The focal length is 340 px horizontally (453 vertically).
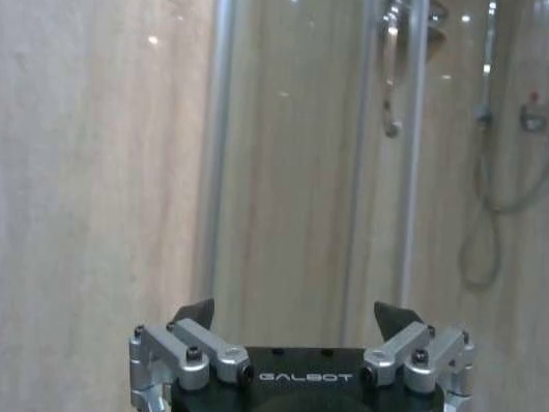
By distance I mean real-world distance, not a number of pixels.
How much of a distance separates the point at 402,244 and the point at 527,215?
32.29 inches

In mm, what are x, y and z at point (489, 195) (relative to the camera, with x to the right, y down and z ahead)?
(737, -29, 1136)

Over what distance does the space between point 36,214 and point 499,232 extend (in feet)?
4.191

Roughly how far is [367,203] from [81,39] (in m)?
0.534

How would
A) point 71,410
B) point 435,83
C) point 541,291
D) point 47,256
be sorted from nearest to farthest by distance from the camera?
point 47,256 → point 71,410 → point 541,291 → point 435,83

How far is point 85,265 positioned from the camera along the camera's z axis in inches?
24.34

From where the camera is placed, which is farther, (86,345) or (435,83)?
(435,83)

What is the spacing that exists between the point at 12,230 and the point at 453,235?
1.260 meters

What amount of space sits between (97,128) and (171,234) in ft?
0.715

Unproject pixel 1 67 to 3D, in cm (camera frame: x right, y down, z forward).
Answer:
(-41.7, -15.9, 51.3)

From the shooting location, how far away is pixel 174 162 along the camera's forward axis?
72.7 centimetres

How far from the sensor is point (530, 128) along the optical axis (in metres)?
1.062

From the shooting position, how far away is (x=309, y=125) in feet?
1.934

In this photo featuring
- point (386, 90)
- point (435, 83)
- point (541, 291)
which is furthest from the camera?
point (435, 83)

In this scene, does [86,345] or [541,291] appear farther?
[541,291]

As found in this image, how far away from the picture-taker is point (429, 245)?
49.66 inches

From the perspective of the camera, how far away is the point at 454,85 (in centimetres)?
123.6

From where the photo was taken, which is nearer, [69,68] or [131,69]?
[69,68]

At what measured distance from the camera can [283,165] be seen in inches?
25.06

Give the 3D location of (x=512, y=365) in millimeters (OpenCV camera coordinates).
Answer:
(763, 385, 1068)

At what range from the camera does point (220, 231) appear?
2.506 ft

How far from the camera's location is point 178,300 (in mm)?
759

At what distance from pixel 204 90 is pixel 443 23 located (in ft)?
3.317
